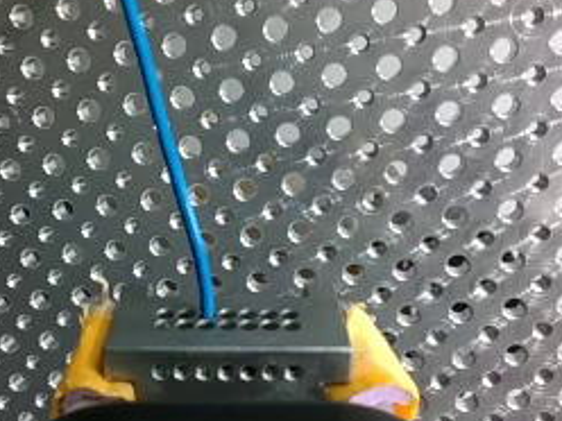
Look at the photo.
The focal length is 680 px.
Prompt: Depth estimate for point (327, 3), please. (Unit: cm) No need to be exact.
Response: 26 cm.

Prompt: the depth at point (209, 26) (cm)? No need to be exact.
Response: I'd estimate 26 cm.

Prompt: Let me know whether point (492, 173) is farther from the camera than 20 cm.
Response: yep

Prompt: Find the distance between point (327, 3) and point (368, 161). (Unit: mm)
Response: Somewhere around 61 mm.

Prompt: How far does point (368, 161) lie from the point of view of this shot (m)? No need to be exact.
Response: Approximately 0.27 m.

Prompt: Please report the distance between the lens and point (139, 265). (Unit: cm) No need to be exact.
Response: The camera is 29 cm from point (139, 265).

